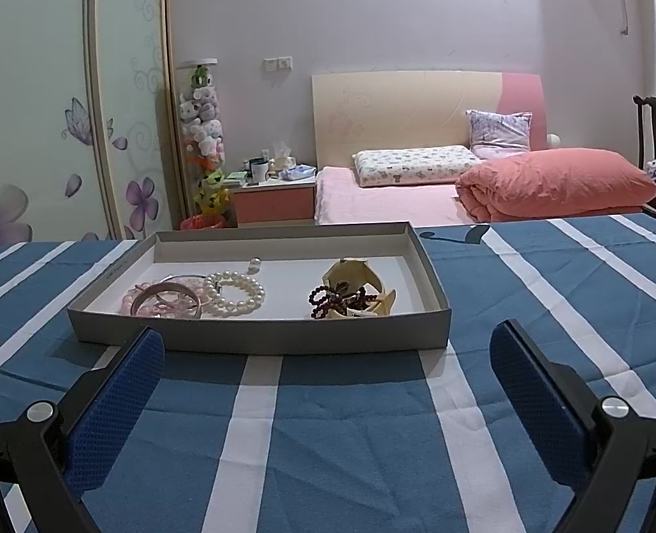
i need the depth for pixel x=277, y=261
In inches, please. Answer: 18.3 in
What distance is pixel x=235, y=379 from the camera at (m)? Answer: 0.275 m
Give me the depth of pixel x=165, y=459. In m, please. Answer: 0.204 m
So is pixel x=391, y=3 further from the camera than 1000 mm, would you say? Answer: Yes
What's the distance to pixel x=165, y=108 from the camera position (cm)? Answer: 207.3 cm
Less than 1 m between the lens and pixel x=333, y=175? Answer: No
